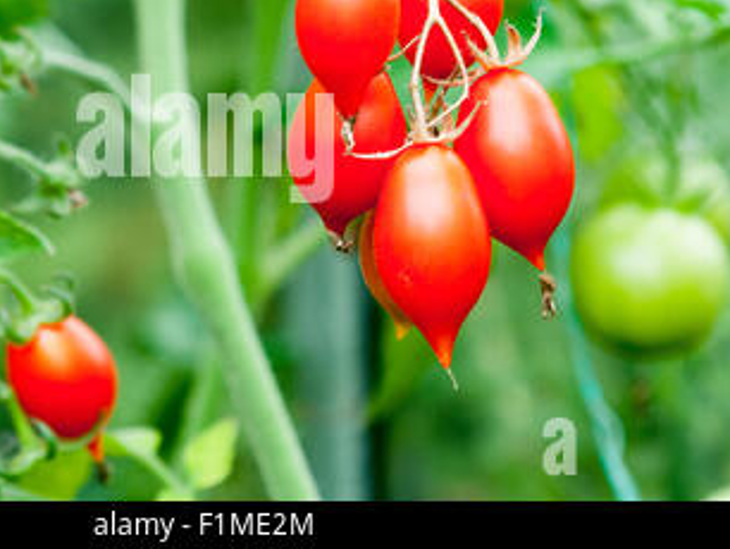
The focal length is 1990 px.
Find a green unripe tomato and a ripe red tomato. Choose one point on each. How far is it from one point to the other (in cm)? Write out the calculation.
Green unripe tomato: pixel (650, 280), depth ≈ 70.8 cm
Ripe red tomato: pixel (432, 242), depth ≈ 44.3 cm
Difference across the image ≈ 11.0 cm
Depth difference = 70.8 − 44.3 = 26.5 cm
Total distance = √(difference across the image² + depth difference²) = √(11.0² + 26.5²) = 28.7 cm
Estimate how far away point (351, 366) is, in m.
0.837
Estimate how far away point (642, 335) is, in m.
0.711
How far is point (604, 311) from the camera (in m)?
0.717
